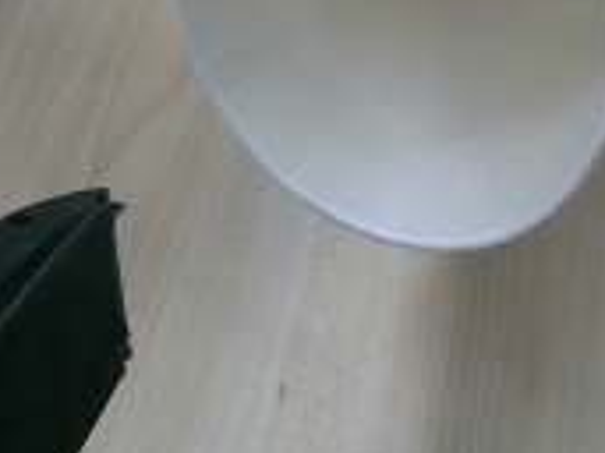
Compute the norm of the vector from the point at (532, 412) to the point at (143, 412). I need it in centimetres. 9.3 centimetres
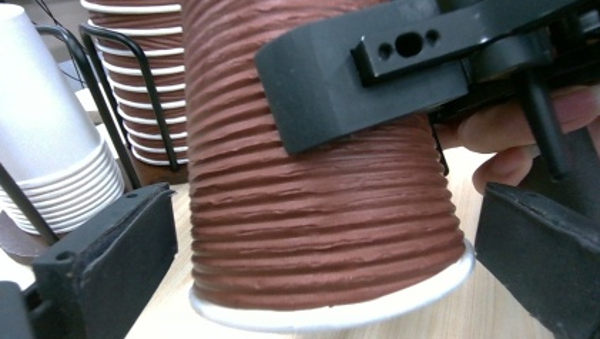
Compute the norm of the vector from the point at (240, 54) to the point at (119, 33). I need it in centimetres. 18.6 centimetres
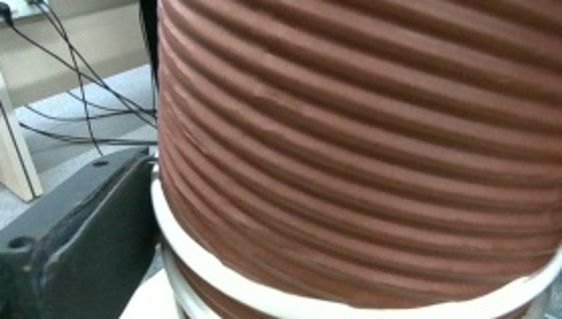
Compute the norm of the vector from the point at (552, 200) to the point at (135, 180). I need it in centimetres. 7.1 centimetres
